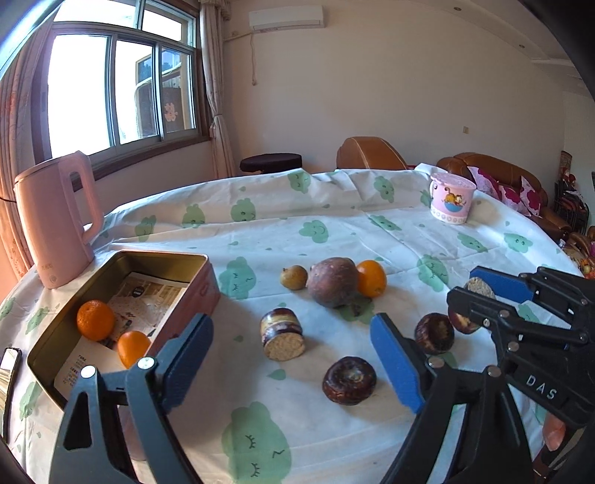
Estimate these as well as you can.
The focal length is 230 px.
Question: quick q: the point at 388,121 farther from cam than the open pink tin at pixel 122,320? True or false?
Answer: true

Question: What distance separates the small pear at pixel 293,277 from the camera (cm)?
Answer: ~22.7 centimetres

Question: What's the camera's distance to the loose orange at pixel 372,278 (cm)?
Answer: ~20.8 centimetres

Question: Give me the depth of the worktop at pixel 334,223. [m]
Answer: ~0.361 metres

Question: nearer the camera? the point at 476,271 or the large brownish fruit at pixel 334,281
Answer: the point at 476,271

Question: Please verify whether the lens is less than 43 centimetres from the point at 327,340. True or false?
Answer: true

